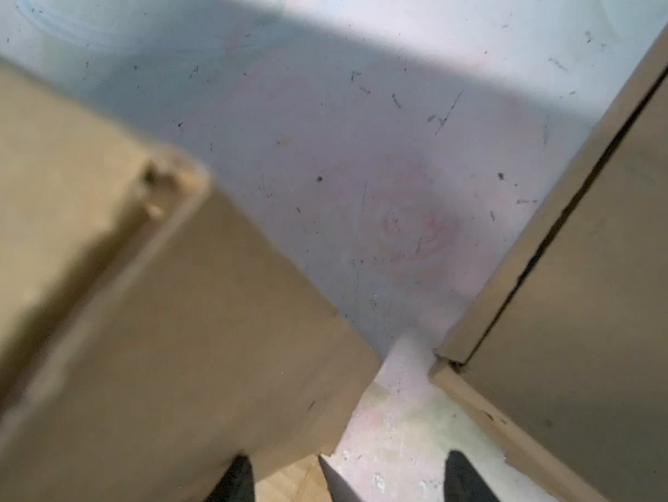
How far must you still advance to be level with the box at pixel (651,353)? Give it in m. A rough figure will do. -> approximately 0.03 meters
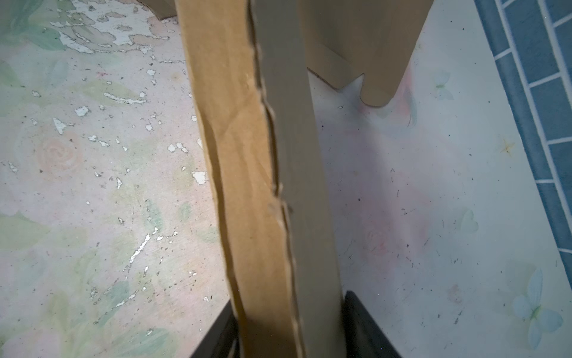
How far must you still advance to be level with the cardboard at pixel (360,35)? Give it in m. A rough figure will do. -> approximately 0.27 meters
